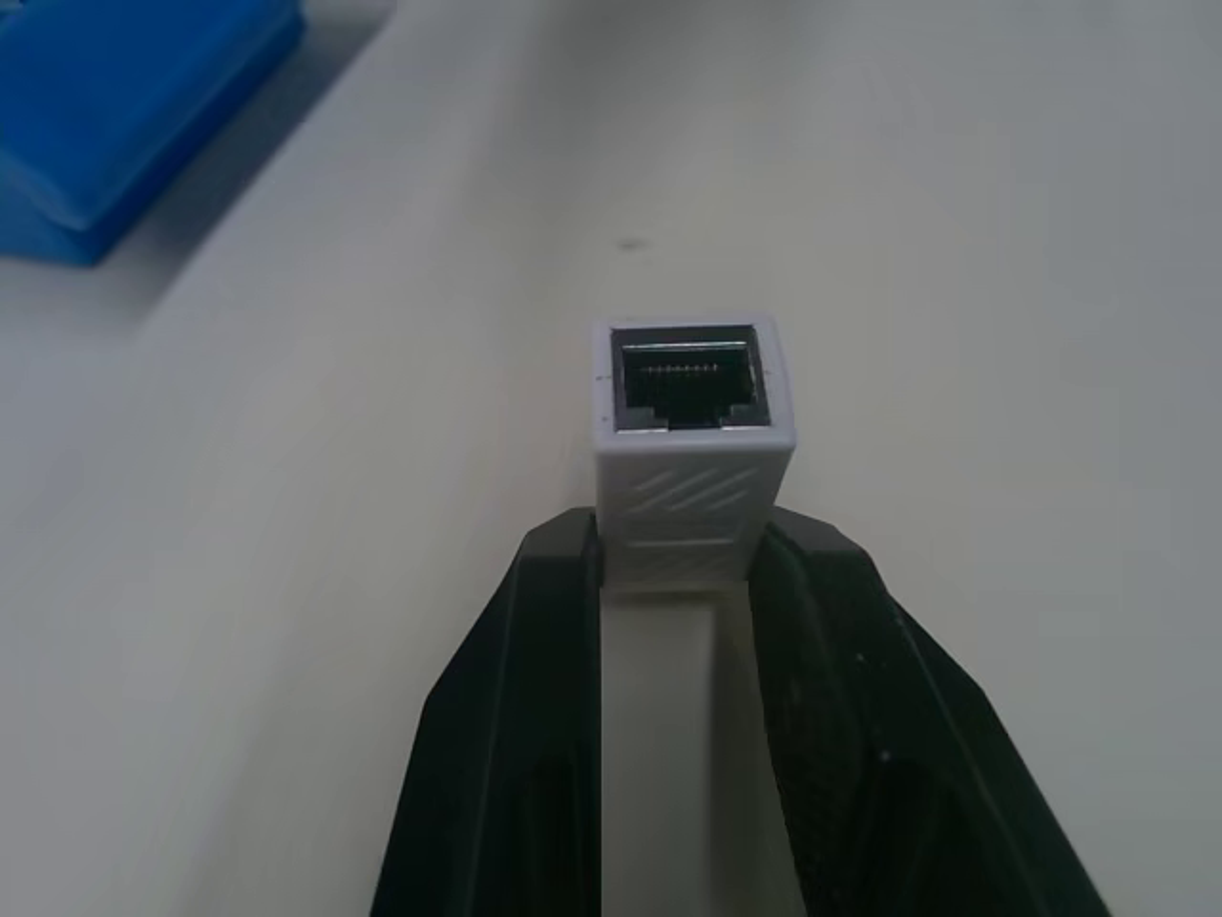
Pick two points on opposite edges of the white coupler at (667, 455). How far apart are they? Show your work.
Physical span ≈ 2.0 cm
Opposite edges: (597, 457), (793, 453)
Apparent span = sqrt((793 - 597)^2 + (457 - 453)^2) = 196 px
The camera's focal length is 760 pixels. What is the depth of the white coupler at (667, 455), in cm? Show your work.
Distance from the camera = focal length * physical span / apparent span = 760 * 2.0 / 196 = 7.8 cm
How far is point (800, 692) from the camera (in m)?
0.07
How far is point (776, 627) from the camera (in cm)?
8.2
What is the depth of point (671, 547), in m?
0.09
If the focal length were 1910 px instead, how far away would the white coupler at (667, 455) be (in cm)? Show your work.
Distance from the camera = focal length * physical span / apparent span = 1910 * 2.0 / 196 = 19.5 cm
